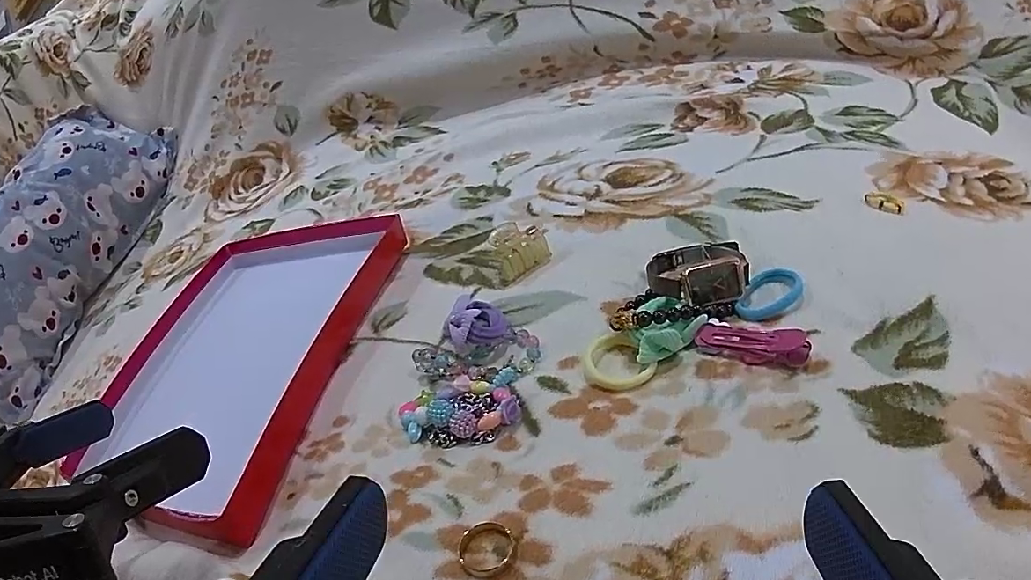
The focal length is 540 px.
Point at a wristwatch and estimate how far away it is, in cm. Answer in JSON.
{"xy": [700, 276], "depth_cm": 28.8}
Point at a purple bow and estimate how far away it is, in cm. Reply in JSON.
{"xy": [474, 324], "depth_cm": 30.7}
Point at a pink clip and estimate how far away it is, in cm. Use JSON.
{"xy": [758, 348], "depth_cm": 25.6}
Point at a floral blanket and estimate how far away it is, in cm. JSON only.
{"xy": [754, 22], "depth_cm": 52.4}
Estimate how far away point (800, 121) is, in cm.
46.2
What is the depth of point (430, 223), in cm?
45.8
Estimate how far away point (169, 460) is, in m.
0.13
